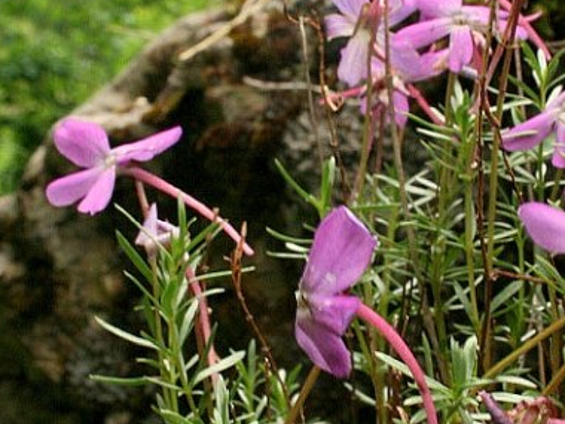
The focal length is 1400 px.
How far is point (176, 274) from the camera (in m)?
0.25
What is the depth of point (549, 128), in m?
0.26
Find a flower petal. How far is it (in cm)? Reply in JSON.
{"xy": [338, 255], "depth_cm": 21.0}
